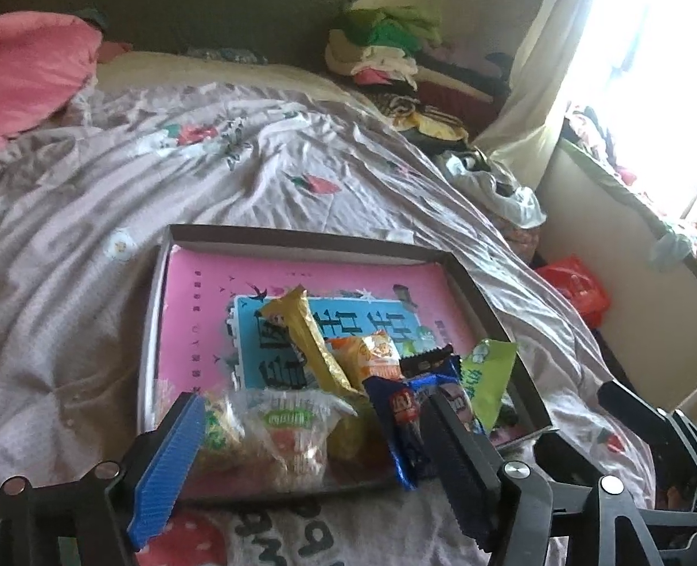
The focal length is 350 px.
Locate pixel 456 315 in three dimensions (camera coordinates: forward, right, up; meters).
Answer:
(0.353, 0.112, -0.033)

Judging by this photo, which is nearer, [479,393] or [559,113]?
[479,393]

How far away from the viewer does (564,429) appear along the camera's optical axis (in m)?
0.289

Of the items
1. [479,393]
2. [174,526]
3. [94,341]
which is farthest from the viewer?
[479,393]

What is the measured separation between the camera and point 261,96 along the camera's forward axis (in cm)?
77.8

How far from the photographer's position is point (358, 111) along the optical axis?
855 mm

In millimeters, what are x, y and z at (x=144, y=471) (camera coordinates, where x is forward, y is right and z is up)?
(64, -47, -44)

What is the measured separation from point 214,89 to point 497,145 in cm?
137.9

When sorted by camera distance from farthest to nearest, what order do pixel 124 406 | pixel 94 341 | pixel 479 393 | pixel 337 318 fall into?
pixel 337 318
pixel 479 393
pixel 94 341
pixel 124 406

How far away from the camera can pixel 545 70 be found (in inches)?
51.57

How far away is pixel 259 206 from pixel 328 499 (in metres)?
0.333

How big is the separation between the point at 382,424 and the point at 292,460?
0.213 feet

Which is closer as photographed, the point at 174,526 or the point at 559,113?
the point at 174,526

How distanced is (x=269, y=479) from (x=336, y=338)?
0.123 metres

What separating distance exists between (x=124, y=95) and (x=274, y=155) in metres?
0.455

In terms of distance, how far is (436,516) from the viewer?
0.198 m

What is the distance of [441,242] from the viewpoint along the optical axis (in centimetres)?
48.0

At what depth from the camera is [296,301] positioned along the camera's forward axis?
26.5 centimetres

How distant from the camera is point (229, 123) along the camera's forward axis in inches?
22.22

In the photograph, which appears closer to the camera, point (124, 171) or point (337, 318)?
point (337, 318)

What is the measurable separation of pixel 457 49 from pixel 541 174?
0.790 metres

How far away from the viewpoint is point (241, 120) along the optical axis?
1.912 feet

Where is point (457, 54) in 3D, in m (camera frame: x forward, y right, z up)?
(1.531, 0.600, 1.209)
